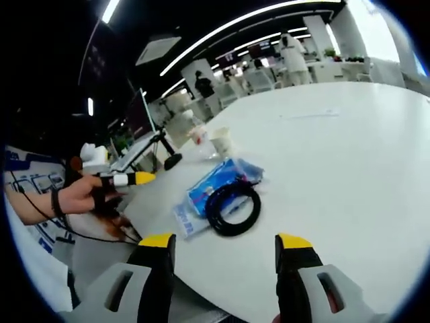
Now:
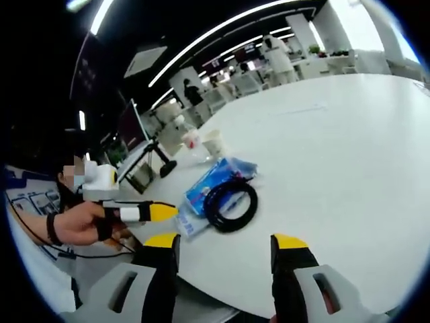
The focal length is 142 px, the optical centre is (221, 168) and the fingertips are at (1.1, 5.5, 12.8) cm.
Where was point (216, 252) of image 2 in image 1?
[215, 255]
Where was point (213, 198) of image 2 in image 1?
[216, 199]
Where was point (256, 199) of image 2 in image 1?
[259, 205]
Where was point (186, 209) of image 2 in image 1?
[187, 207]
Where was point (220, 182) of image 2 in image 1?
[224, 183]
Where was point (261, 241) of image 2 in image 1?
[261, 249]
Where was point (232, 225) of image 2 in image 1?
[232, 229]
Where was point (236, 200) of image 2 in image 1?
[239, 204]
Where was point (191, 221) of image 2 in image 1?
[192, 220]
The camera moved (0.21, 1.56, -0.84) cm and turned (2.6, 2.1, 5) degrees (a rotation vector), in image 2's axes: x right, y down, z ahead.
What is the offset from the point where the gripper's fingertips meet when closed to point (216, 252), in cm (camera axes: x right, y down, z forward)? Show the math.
Same point in image 1: (215, 255)
Lens distortion: too large to triangulate
Depth: about 21.1 cm
Right of the camera: about -0.9 cm
Down from the camera: about 14.3 cm
Offset = (right, down, depth) - fingertips = (-0.9, 14.3, 21.1) - (1.1, 5.5, 12.8) = (-2.0, 8.8, 8.3) cm
Is that point where the fingertips would close? no
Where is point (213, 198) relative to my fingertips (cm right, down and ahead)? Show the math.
Same point in image 1: (216, 199)
Lens distortion: small
With the camera's turn undone = (216, 199) rotated by (-2.6, -2.1, -5) degrees = (214, 206)
Disparity in y = 206 - 198 = 8 px, too small to triangulate
Depth: about 28.2 cm
Right of the camera = (x - centre x) * depth / focal length = (213 - 221) * 28.2 / 142 = -1.6 cm
Down from the camera = (y - centre y) * depth / focal length = (198 - 168) * 28.2 / 142 = 6.0 cm
Offset = (right, down, depth) - fingertips = (-1.6, 6.0, 28.2) - (1.1, 5.5, 12.8) = (-2.7, 0.5, 15.4) cm
Is that point where the fingertips would close? no
